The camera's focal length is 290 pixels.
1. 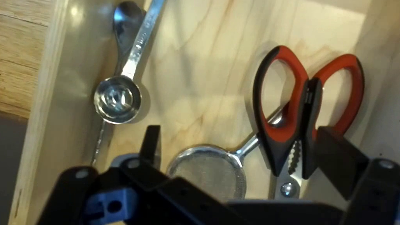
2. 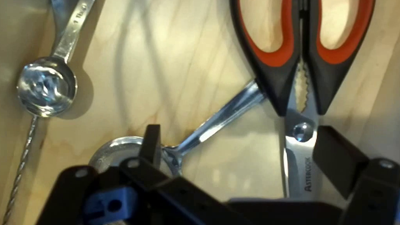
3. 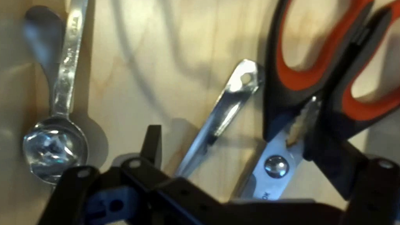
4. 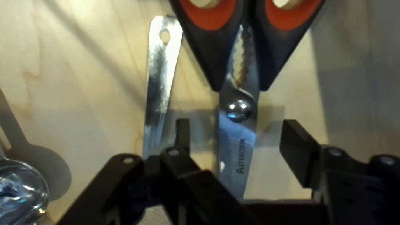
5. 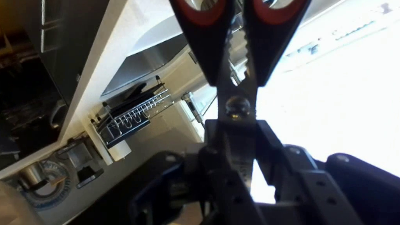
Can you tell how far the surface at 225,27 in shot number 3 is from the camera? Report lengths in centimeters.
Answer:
17.3 cm
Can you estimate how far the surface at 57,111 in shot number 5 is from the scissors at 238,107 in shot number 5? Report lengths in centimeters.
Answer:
130.3 cm
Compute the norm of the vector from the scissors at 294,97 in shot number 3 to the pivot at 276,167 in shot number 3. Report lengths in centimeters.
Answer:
5.1 cm
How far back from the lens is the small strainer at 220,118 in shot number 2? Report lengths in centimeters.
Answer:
21.2 cm
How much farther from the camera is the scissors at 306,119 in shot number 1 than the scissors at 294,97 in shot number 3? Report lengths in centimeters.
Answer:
9.1 cm
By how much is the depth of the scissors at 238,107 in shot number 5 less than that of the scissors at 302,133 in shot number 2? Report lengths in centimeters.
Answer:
5.4 cm
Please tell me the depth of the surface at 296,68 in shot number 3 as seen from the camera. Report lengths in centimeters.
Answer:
17.6 cm
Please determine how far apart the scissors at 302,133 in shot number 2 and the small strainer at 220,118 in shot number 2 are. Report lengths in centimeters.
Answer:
5.9 cm
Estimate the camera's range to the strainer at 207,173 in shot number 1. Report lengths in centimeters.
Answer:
28.0 cm
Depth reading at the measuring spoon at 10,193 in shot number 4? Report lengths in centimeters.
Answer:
16.0 cm
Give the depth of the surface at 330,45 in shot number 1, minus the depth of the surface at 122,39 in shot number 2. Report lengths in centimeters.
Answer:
4.7 cm
